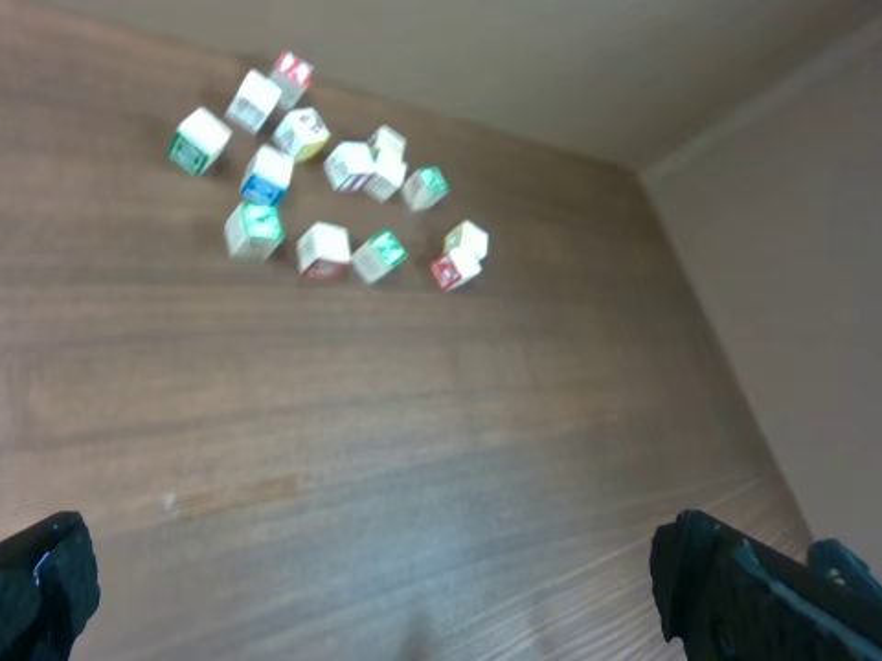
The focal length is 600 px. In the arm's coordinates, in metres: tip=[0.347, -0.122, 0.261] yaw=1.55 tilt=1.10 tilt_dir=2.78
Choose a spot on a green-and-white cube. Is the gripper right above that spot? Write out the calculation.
Green-and-white cube: at (254, 230)
Spot straight below the gripper: (67, 634)
Offset right in the picture ≈ 0.051 m
Offset up in the picture ≈ 0.261 m
Picture right, in the arm's axes = (cos(yaw), sin(yaw)) = (cos(1.55), sin(1.55)) = (0.021, 1.000)
Picture up, in the arm's axes = (-sin(yaw), cos(yaw)) = (-1.000, 0.021)
Move = offset right × picture right + offset up × picture up = 0.051 × (0.021, 1.000) + 0.261 × (-1.000, 0.021) = (-0.260, 0.056) m
Target = tip + move = (0.347, -0.122) + (-0.260, 0.056) = (0.087, -0.066) m
Length of the move = √((-0.260)² + 0.056²) = 0.266 m
Lined up (within 0.02 m)? 0.266 ≥ 0.02, so no
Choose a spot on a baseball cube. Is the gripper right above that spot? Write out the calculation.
Baseball cube: at (204, 134)
Spot straight below the gripper: (67, 634)
Offset right in the picture ≈ 0.002 m
Offset up in the picture ≈ 0.326 m
Picture right, in the arm's axes = (cos(yaw), sin(yaw)) = (cos(1.55), sin(1.55)) = (0.021, 1.000)
Picture up, in the arm's axes = (-sin(yaw), cos(yaw)) = (-1.000, 0.021)
Move = offset right × picture right + offset up × picture up = 0.002 × (0.021, 1.000) + 0.326 × (-1.000, 0.021) = (-0.326, 0.009) m
Target = tip + move = (0.347, -0.122) + (-0.326, 0.009) = (0.021, -0.113) m
Length of the move = √((-0.326)² + 0.009²) = 0.326 m
Lined up (within 0.02 m)? 0.326 ≥ 0.02, so no
